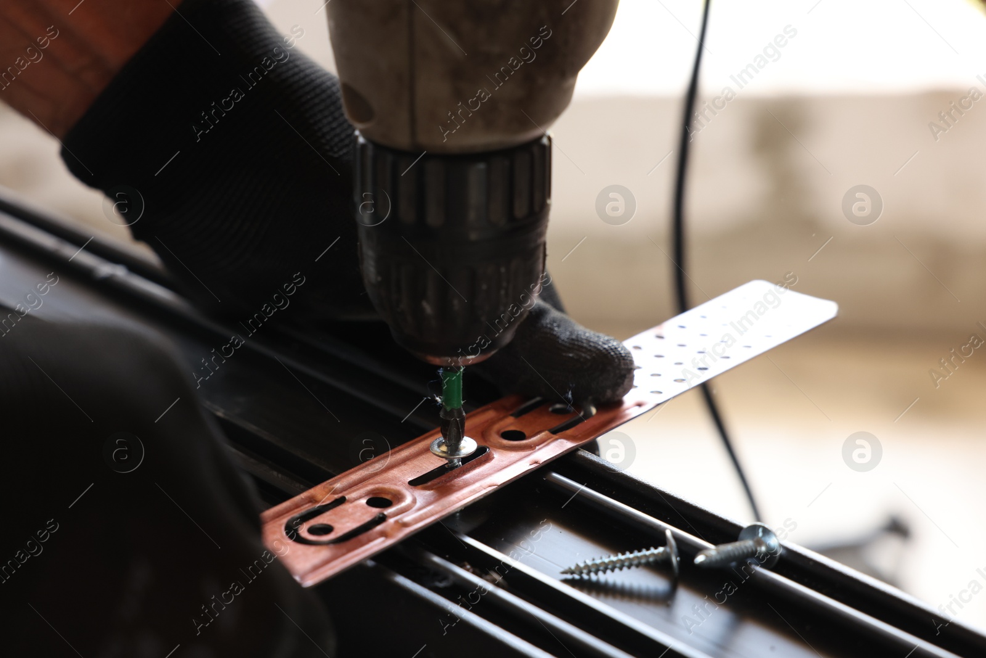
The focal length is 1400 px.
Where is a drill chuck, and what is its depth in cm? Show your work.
Location: (453, 245)
Endpoints: (448, 365), (456, 156)
Apparent size = sqrt((456 - 448)^2 + (365 - 156)^2) = 209 px
Physical size ≈ 3.8 cm
Depth = focal length * physical size / apparent size = 1400 * 3.8 / 209 = 25.5 cm
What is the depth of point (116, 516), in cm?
21.2
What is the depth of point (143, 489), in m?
0.211
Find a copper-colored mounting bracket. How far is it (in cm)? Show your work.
Location: (522, 435)
Endpoints: (277, 554), (826, 301)
Apparent size = sqrt((826 - 277)^2 + (554 - 301)^2) = 604 px
Physical size ≈ 13.1 cm
Depth = focal length * physical size / apparent size = 1400 * 13.1 / 604 = 30.4 cm
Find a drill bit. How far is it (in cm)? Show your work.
Location: (453, 420)
Endpoints: (451, 368), (453, 468)
Apparent size = sqrt((453 - 451)^2 + (468 - 368)^2) = 100 px
Physical size ≈ 2.1 cm
Depth = focal length * physical size / apparent size = 1400 * 2.1 / 100 = 29.4 cm
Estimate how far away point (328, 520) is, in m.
0.281
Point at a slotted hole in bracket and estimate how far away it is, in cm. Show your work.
Location: (448, 468)
Endpoints: (410, 485), (489, 449)
Apparent size = sqrt((489 - 410)^2 + (485 - 449)^2) = 87 px
Physical size ≈ 1.8 cm
Depth = focal length * physical size / apparent size = 1400 * 1.8 / 87 = 29.0 cm
